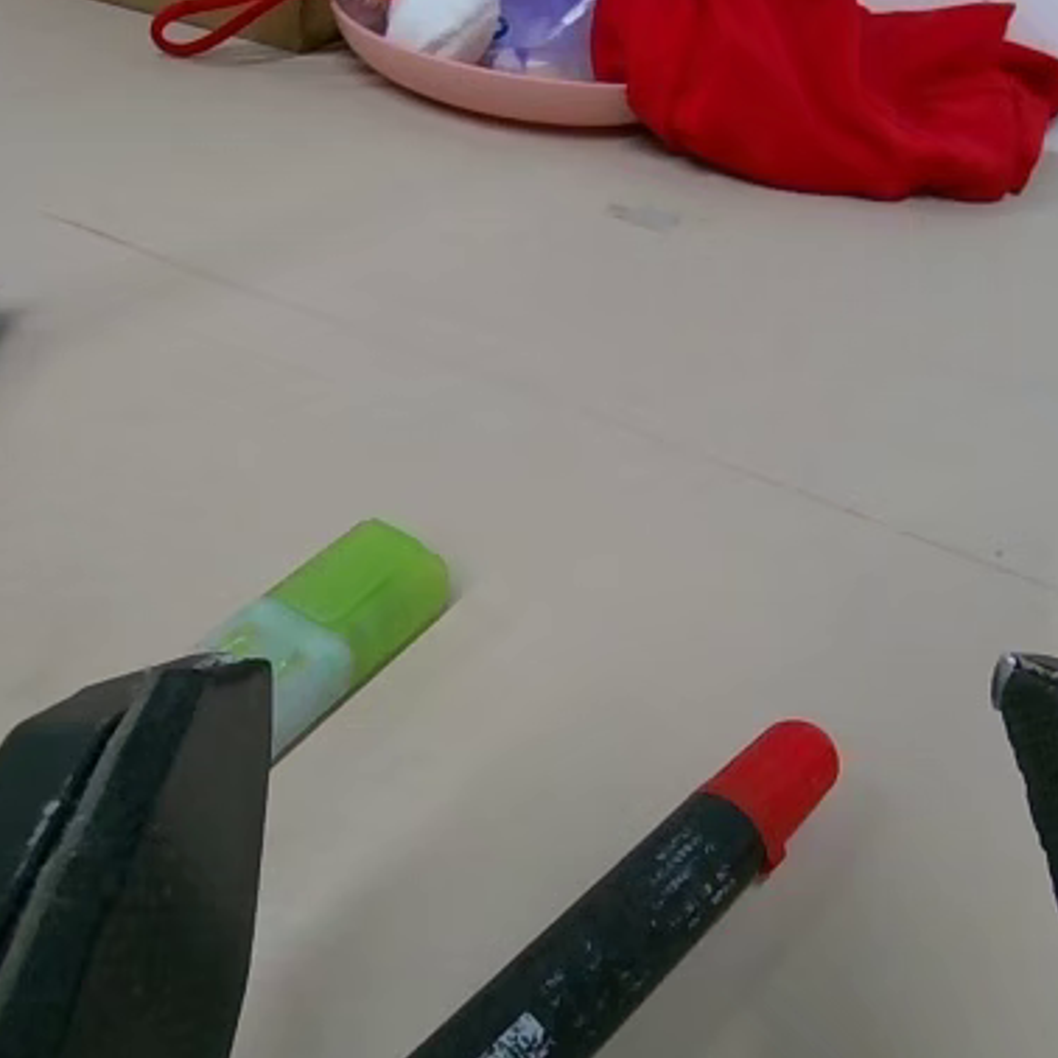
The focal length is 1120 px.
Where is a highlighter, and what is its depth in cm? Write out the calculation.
Location: (328, 628)
Edge pixels: (289, 573), (373, 678)
Size in the image = sqrt((373 - 289)**2 + (678 - 573)**2) = 134 px
Physical size ~ 2.7 cm
Distance = focal length * physical size / size in the image = 1120 * 2.7 / 134 = 22.6 cm
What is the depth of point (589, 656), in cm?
23.5
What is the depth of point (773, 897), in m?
0.192
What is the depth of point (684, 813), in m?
0.176
